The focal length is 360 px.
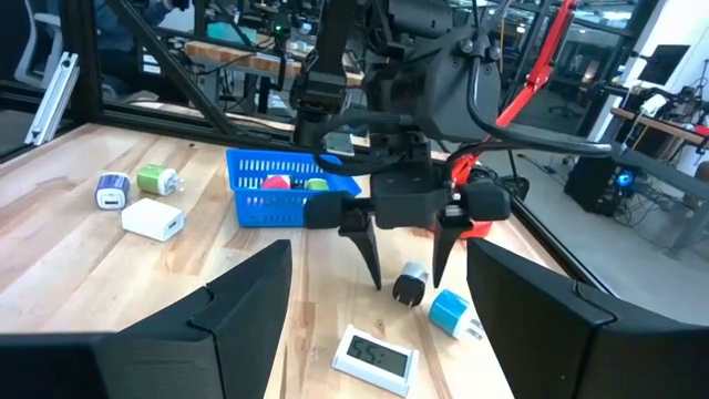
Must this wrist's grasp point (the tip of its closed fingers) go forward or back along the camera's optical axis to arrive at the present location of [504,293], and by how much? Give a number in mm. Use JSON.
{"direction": "back", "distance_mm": 25}

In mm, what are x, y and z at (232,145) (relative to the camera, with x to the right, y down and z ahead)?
(-209, -88, 623)

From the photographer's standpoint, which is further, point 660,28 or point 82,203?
point 660,28

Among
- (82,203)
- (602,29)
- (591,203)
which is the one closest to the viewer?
(82,203)

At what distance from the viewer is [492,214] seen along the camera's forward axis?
0.316 m

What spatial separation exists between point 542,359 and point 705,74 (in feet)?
14.406

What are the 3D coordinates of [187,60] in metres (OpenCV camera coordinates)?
(-0.713, -0.589, 1.549)

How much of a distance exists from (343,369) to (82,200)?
34.9 centimetres

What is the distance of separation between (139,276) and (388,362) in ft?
0.761

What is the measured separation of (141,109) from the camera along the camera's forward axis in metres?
0.638

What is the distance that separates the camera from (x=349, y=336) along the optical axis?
295mm

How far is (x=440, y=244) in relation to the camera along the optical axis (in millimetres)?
333

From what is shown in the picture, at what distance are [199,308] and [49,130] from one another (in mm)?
607

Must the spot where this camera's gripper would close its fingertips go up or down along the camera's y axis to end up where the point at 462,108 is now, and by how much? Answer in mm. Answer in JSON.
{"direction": "up", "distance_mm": 79}

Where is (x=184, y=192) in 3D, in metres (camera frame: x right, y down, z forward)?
(-0.217, -0.005, 0.464)

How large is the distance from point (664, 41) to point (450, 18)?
15.747 feet

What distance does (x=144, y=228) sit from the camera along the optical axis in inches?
14.37

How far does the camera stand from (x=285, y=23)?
1590 mm

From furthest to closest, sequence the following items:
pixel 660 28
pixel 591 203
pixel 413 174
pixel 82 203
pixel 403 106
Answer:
pixel 660 28 > pixel 591 203 > pixel 82 203 > pixel 413 174 > pixel 403 106

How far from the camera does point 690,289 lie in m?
2.198

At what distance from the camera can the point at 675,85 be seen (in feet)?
10.214

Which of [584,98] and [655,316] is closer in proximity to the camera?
[655,316]

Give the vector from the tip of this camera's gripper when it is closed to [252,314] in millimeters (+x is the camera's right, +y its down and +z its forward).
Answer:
(-31, 6, -36)

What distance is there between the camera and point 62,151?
0.488 metres

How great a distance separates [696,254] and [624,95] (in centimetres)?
153.6

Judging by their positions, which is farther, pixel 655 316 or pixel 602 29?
pixel 602 29

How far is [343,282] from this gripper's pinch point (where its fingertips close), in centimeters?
27.5
